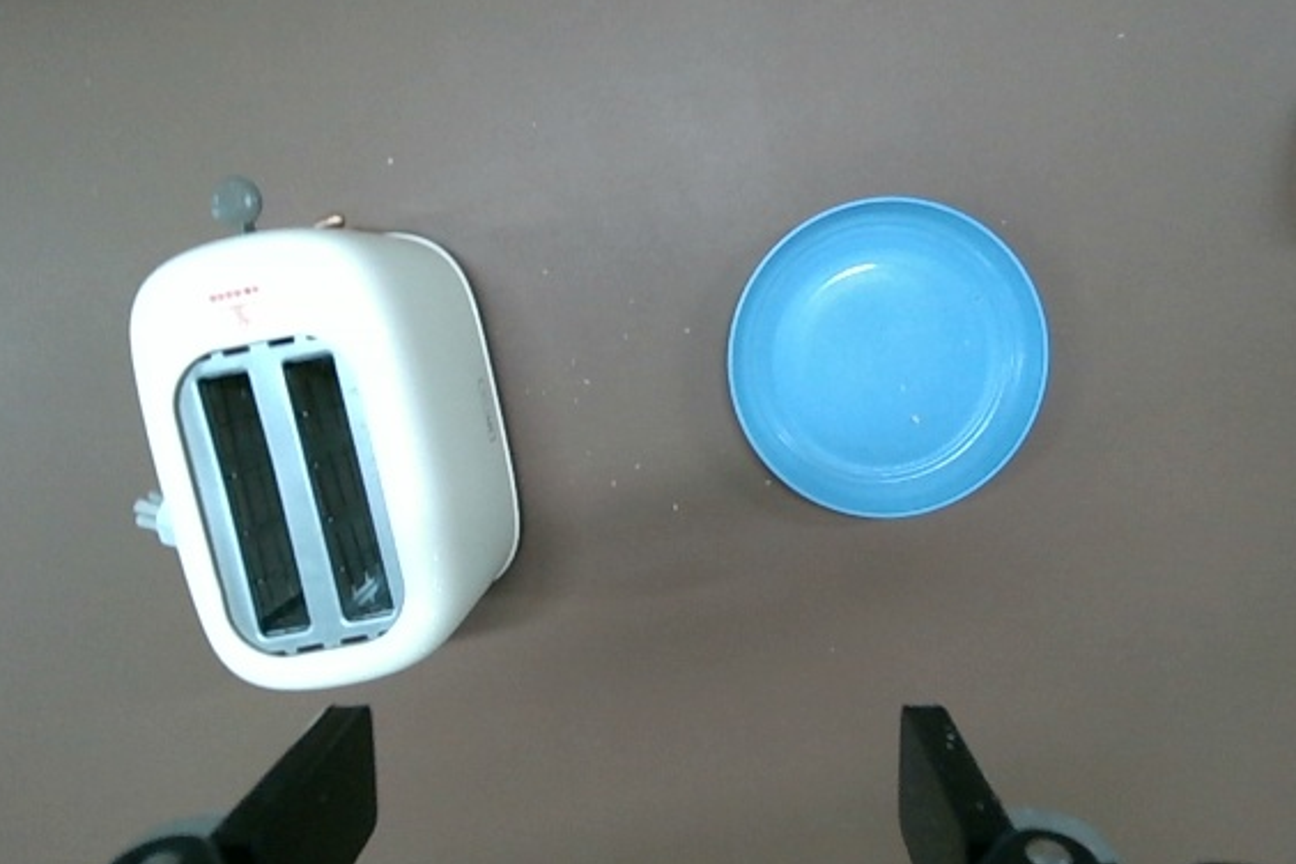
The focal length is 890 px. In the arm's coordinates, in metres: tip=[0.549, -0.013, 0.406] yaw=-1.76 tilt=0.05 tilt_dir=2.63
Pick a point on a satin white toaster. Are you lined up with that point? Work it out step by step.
Satin white toaster: at (426, 403)
Where the gripper would land: (692, 394)
Offset right in the picture ≈ -0.126 m
Offset up in the picture ≈ 0.019 m
Picture right, in the arm's axes = (cos(yaw), sin(yaw)) = (cos(-1.76), sin(-1.76)) = (-0.188, -0.982)
Picture up, in the arm's axes = (-sin(yaw), cos(yaw)) = (0.982, -0.188)
Move = offset right * picture right + offset up * picture up = -0.126 * (-0.188, -0.982) + 0.019 * (0.982, -0.188) = (0.042, 0.120) m
New position = tip + move = (0.549, -0.013) + (0.042, 0.120) = (0.591, 0.107) m
Length of the move = sqrt(0.042^2 + 0.120^2) = 0.127 m
Lined up (within 0.02 m)? 0.127 >= 0.02, so no
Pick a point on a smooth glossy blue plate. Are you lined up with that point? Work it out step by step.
Smooth glossy blue plate: at (890, 355)
Where the gripper would land: (692, 394)
Offset right in the picture ≈ 0.127 m
Offset up in the picture ≈ 0.023 m
Picture right, in the arm's axes = (cos(yaw), sin(yaw)) = (cos(-1.76), sin(-1.76)) = (-0.188, -0.982)
Picture up, in the arm's axes = (-sin(yaw), cos(yaw)) = (0.982, -0.188)
Move = offset right * picture right + offset up * picture up = 0.127 * (-0.188, -0.982) + 0.023 * (0.982, -0.188) = (-0.001, -0.129) m
New position = tip + move = (0.549, -0.013) + (-0.001, -0.129) = (0.548, -0.142) m
Length of the move = sqrt((-0.001)^2 + (-0.129)^2) = 0.129 m
Lined up (within 0.02 m)? 0.129 >= 0.02, so no
